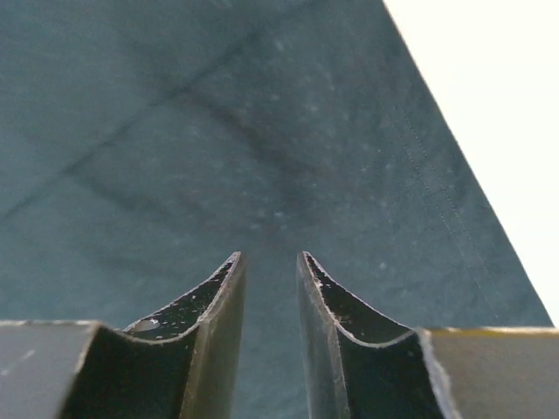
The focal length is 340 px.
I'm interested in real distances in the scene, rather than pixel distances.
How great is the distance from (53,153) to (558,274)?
0.280 m

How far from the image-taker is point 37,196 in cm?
20.2

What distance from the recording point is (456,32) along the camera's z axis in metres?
0.147

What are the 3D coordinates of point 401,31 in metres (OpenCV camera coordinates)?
(0.054, -0.080, 0.149)

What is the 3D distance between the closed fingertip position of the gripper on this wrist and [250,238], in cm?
4.5

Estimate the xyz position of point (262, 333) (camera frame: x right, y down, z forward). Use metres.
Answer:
(-0.011, 0.075, 0.212)

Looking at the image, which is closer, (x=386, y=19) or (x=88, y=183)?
(x=386, y=19)

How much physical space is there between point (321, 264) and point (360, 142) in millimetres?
69

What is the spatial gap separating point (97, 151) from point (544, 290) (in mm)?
251

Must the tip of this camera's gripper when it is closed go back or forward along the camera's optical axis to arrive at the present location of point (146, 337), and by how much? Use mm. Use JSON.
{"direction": "back", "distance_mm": 86}

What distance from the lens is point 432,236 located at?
17.7 centimetres

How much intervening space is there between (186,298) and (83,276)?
16.0 centimetres

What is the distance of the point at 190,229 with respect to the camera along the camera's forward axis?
0.195 m

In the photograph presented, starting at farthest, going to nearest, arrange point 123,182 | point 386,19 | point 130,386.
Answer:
point 123,182, point 386,19, point 130,386

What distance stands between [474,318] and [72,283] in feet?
0.806

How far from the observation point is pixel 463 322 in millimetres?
190

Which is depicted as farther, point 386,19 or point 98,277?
point 98,277

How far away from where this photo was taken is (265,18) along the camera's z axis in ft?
0.508

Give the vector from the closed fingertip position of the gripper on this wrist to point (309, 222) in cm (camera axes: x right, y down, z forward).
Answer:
(2.0, -1.5, 3.5)

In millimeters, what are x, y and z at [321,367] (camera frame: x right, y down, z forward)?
(10, 35, 77)

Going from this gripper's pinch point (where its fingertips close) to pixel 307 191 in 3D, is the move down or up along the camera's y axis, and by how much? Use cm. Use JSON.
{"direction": "up", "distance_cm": 3.1}

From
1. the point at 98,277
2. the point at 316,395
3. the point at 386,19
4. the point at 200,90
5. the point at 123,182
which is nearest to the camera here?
the point at 316,395

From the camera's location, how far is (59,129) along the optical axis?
0.186m

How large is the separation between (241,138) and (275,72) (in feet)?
0.118

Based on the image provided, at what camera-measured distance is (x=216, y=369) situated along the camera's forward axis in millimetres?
75

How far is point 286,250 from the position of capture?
0.191 m

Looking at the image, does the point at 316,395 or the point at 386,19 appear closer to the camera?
the point at 316,395
